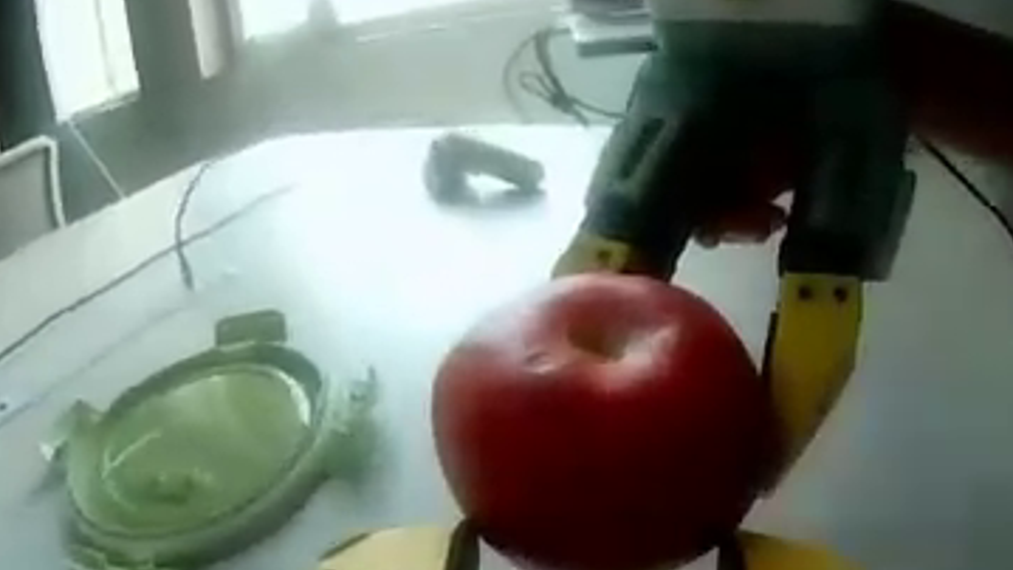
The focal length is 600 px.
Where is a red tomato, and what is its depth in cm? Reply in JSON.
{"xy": [602, 421], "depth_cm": 9.5}
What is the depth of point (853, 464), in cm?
20.3
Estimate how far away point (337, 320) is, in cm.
35.0
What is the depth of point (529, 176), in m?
0.538
